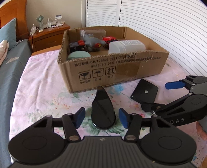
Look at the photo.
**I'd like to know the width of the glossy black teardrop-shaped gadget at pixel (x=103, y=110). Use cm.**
3.4 centimeters.

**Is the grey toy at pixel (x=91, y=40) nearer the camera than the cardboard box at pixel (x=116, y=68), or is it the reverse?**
The cardboard box.

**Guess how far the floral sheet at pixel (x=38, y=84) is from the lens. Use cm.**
20.6 centimeters.

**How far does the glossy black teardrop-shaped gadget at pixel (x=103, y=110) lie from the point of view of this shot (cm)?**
15.3 centimeters.

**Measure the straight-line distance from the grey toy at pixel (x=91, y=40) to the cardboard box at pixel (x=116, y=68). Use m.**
0.134 meters.

